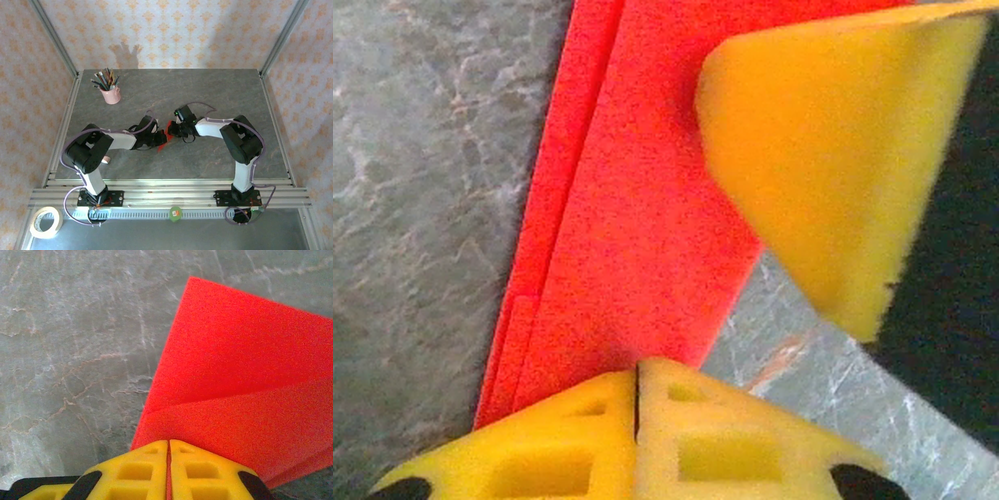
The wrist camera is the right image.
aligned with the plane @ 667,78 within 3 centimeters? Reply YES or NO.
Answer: NO
